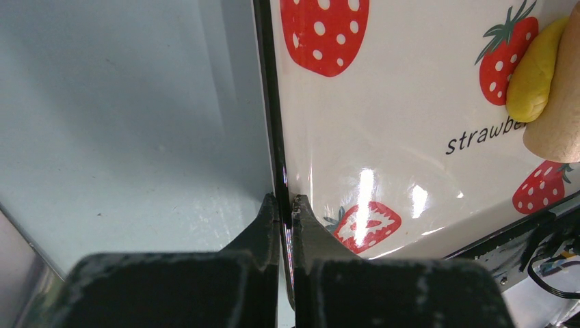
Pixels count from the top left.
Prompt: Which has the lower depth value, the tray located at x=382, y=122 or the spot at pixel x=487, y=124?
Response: The tray located at x=382, y=122

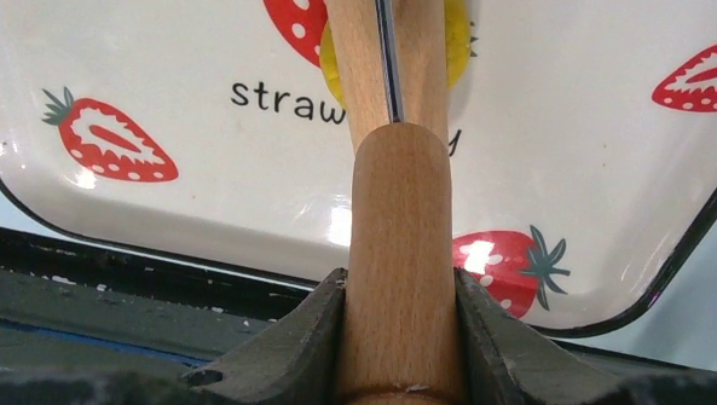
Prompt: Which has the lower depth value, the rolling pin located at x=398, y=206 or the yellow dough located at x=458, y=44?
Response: The rolling pin

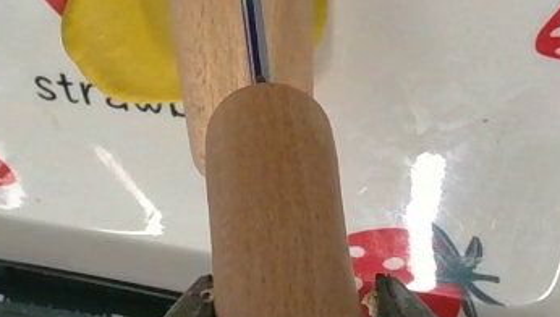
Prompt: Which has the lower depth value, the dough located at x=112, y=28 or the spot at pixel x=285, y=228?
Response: The spot at pixel x=285, y=228

